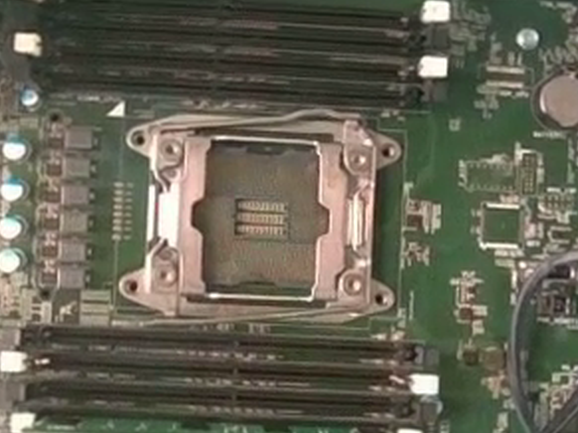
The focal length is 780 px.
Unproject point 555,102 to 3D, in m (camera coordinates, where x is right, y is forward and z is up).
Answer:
(0.101, 0.306, 0.043)

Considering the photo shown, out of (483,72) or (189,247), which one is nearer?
(189,247)

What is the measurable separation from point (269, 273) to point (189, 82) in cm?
7.8

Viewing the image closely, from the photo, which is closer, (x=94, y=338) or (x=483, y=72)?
(x=94, y=338)

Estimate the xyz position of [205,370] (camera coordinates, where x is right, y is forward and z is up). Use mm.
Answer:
(-31, 291, -58)

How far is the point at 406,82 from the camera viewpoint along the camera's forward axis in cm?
30.1

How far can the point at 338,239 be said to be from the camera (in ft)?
0.966

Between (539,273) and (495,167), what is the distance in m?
0.045

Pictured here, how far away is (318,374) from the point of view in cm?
29.2

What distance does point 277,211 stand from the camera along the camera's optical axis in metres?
0.296

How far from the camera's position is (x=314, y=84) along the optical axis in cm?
30.0

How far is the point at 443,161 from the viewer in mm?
305

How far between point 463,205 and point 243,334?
0.098 m

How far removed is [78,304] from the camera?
292 mm

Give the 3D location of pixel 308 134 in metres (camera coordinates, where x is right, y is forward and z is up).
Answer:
(0.007, 0.300, 0.031)

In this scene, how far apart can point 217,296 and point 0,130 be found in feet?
0.341

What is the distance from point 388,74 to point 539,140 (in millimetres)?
65

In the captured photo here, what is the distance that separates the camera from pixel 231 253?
29.4 cm

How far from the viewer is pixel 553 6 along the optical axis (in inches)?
12.29

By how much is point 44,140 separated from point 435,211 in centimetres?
15.2
